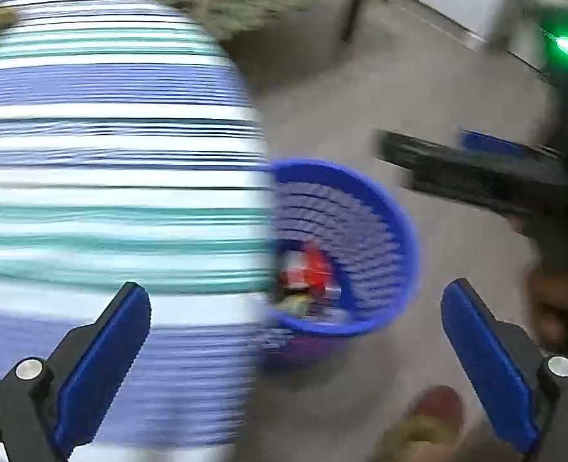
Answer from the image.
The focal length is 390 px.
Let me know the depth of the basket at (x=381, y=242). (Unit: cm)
Somewhere near 55.9 cm.

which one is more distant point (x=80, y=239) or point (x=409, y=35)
Point (x=409, y=35) is more distant.

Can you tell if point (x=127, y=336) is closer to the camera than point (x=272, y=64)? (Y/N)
Y

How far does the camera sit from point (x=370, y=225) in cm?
Approximately 57.1 cm.

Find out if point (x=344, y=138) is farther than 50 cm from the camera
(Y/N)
Y

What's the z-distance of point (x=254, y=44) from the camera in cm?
Roughly 115.6 cm.

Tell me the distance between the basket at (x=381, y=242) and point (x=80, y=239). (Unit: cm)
Estimated: 45.4 cm.

